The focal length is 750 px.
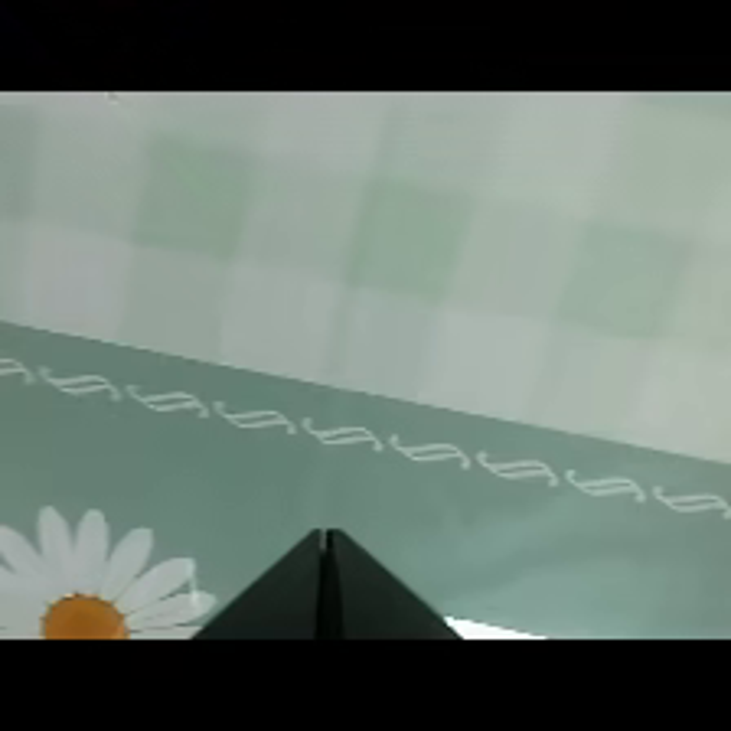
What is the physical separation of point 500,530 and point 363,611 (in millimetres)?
190

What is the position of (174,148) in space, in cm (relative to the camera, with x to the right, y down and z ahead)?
(-5.3, -9.5, 27.7)

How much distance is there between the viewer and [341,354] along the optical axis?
0.297 metres

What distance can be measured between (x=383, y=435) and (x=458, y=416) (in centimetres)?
3.1

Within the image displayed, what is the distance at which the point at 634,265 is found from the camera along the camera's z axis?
0.277 metres

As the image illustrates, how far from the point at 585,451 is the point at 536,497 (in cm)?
2.8

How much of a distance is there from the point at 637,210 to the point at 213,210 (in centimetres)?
15.5

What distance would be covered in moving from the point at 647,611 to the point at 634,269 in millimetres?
152

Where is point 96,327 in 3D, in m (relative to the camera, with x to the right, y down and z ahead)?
(-0.090, -0.032, 0.303)

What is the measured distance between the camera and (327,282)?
28.8 centimetres

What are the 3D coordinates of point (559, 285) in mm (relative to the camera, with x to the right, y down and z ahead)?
(91, -45, 281)

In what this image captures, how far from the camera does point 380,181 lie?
0.275 meters

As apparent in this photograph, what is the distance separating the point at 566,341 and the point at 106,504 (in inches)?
8.10

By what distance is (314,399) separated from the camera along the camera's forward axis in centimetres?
30.5

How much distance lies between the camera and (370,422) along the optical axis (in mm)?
307

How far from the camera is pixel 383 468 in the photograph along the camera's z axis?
1.028ft

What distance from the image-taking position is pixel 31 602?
1.159 ft

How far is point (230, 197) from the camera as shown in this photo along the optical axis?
0.281m
